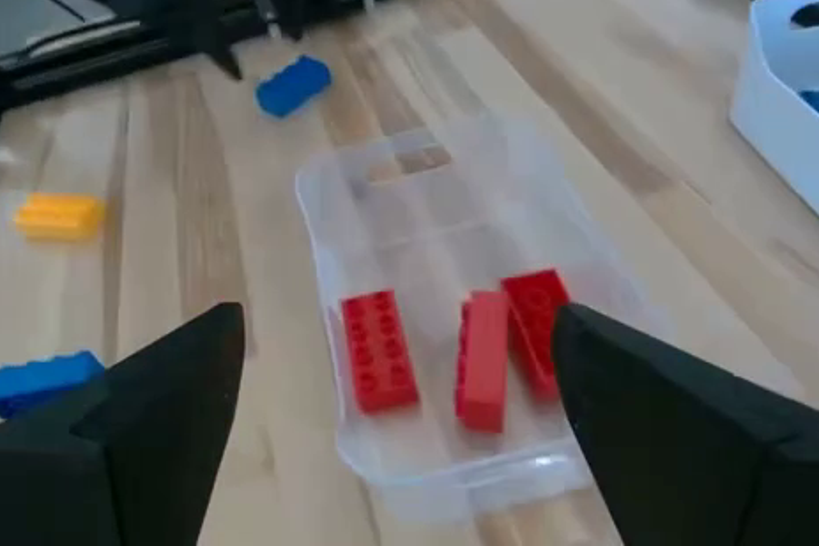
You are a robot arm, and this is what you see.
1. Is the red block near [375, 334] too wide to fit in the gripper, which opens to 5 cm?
No.
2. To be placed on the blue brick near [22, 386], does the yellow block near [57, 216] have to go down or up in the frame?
down
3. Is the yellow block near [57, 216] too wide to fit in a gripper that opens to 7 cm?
No.
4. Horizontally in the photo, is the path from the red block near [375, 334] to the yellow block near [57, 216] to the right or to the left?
left
